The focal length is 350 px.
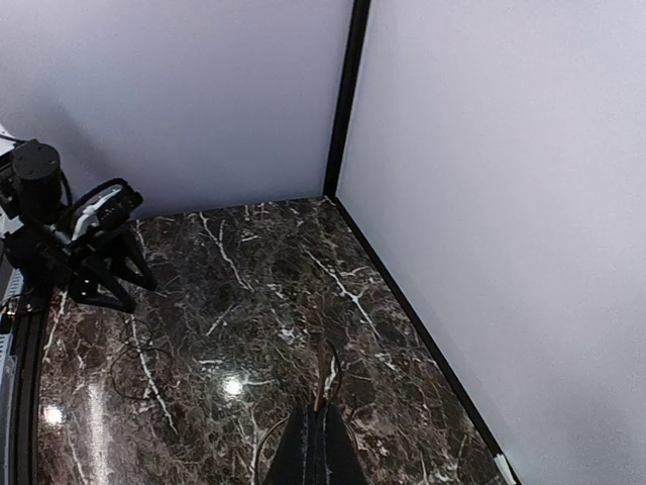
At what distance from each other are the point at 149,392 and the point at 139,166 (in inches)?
20.54

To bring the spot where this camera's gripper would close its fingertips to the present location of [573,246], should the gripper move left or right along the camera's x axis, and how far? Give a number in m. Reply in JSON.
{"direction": "right", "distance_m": 0.329}

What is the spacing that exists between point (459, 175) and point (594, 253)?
0.864 feet

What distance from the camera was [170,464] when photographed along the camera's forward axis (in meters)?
0.395

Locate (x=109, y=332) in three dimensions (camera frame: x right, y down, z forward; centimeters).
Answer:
(-36.9, 16.2, 53.8)

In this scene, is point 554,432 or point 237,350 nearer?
point 554,432

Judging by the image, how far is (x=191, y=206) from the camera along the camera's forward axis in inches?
34.34

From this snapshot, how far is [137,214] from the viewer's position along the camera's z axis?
32.04 inches

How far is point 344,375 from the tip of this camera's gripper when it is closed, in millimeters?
490

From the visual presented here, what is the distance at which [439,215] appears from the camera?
23.63 inches

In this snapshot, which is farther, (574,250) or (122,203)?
(574,250)

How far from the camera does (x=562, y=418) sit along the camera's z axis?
1.195 feet

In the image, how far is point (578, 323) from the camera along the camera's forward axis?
350mm

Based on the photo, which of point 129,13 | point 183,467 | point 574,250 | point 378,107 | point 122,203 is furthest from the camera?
point 378,107

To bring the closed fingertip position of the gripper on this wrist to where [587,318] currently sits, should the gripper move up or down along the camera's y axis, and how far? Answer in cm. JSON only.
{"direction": "down", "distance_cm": 4.4}

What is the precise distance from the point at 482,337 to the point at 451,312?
0.278 ft

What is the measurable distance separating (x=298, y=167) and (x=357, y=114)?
21.9 centimetres

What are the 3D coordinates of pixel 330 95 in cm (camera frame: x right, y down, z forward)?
(4.3, -37.3, 82.0)

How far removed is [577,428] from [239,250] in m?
0.716

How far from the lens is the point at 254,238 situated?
780 millimetres

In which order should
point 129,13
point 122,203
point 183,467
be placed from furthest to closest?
point 129,13 → point 183,467 → point 122,203

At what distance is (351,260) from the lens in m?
0.770

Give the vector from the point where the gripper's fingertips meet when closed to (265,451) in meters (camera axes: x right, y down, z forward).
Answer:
(-0.069, 0.248, 0.343)

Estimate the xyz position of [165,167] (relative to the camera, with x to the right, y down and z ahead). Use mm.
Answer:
(-360, -184, 773)

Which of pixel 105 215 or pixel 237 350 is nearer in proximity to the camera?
pixel 105 215

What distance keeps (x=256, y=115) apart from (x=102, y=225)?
21.43 inches

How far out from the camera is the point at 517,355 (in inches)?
17.80
